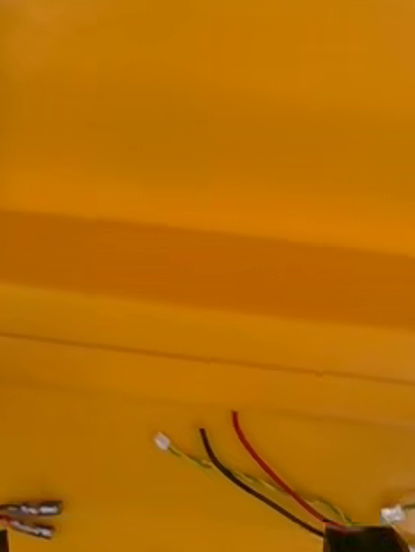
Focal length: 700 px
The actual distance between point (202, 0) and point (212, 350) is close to twelve centimetres.
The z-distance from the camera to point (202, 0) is twenty-three centimetres.
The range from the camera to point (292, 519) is twenty-nine centimetres.
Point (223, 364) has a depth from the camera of twenty centimetres.
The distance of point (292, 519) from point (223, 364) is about twelve centimetres.
